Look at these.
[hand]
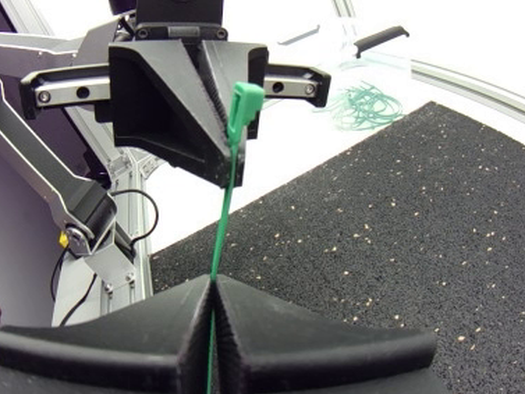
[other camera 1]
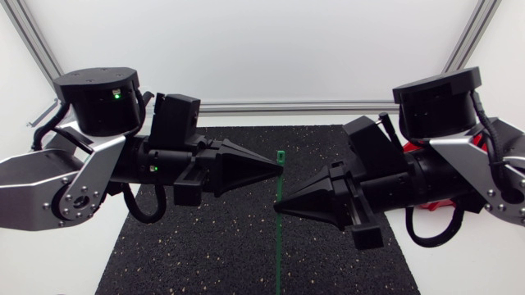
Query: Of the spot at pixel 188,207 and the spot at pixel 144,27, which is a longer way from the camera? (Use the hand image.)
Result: the spot at pixel 188,207
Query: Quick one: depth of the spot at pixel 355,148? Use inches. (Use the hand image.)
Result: 20.1 inches
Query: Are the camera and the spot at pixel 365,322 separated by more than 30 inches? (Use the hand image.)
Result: nope
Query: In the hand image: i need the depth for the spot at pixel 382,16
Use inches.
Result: 26.8 inches
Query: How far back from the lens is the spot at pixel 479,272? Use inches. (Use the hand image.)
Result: 10.6 inches
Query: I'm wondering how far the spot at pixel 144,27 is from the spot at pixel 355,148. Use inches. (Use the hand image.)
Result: 17.1 inches
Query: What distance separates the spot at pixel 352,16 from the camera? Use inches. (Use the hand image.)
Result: 30.2 inches
